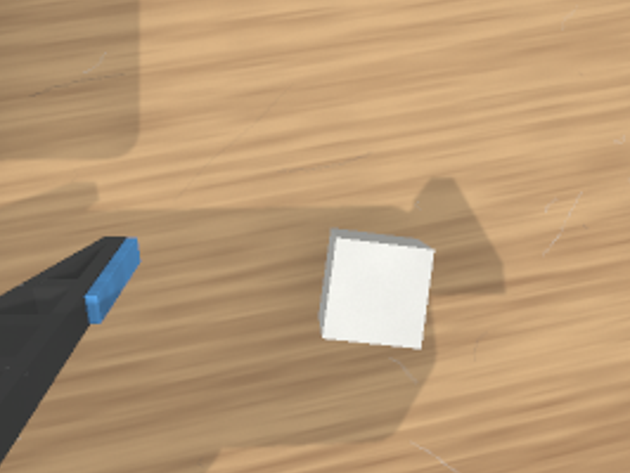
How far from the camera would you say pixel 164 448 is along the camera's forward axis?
264mm

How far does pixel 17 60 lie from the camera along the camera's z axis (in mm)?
248

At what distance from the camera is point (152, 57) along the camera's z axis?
0.817 feet

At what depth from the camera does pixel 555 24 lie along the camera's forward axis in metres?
0.25

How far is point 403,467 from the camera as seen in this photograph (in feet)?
0.88

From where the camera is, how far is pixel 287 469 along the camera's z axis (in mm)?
266

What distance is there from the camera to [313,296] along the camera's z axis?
0.26 meters

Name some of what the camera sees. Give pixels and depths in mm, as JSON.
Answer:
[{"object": "cube", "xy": [375, 289], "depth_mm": 228}]

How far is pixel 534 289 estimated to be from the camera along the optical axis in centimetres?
26.2
